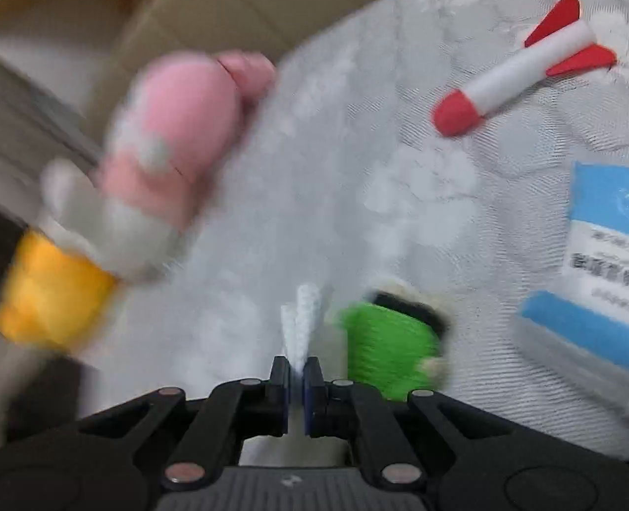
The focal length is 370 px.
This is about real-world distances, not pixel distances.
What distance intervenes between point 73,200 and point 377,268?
1.344 feet

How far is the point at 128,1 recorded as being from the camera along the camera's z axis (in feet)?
3.023

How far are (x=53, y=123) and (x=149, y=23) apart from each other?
127.3 centimetres

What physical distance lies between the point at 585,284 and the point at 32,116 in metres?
2.178

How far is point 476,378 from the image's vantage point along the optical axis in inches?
7.06

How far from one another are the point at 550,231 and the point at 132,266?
52.4 cm

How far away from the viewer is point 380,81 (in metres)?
0.411

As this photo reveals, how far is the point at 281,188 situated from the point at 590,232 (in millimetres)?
349

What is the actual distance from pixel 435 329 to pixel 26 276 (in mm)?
735

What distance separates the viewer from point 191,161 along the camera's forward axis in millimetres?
544

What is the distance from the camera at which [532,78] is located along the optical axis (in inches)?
8.98

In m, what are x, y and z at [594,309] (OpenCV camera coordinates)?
(0.112, 0.019, 0.114)

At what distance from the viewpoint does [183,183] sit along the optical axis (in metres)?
0.549

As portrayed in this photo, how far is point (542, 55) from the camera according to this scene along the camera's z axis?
0.707ft

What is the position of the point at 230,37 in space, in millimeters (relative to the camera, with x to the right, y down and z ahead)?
(-178, -489, 707)

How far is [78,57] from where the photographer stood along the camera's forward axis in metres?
1.044

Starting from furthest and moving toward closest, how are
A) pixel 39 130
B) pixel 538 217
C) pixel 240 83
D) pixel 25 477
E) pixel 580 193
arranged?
pixel 39 130 > pixel 240 83 > pixel 538 217 > pixel 580 193 > pixel 25 477

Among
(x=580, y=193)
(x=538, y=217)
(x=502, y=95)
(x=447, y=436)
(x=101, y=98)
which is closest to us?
(x=447, y=436)

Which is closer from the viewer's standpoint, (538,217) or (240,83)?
(538,217)

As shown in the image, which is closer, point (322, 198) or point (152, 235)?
point (322, 198)

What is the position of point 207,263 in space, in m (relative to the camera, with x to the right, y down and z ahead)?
(-0.137, 0.010, 0.460)

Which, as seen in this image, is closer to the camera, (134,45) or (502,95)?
(502,95)

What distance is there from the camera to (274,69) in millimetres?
729
